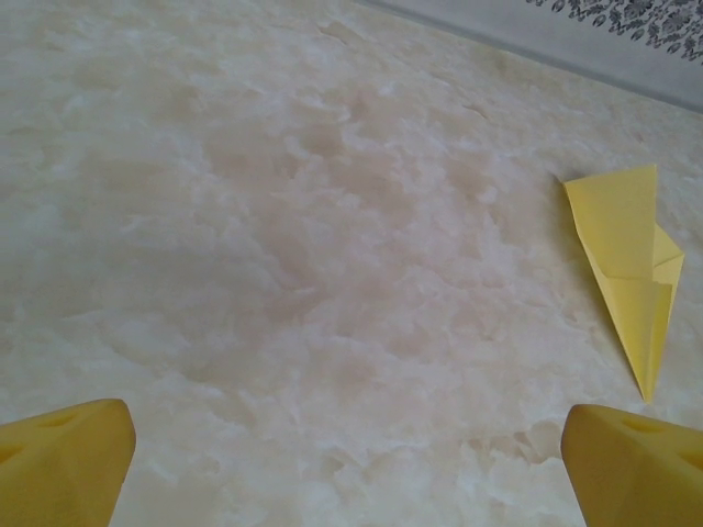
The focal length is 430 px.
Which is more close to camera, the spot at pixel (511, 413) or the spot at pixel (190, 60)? spot at pixel (511, 413)
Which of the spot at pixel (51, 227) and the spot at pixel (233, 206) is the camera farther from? spot at pixel (233, 206)
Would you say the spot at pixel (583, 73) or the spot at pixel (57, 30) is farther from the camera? spot at pixel (583, 73)
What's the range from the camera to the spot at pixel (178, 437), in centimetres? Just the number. 23.0
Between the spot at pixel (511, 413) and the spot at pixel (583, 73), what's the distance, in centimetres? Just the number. 46.9
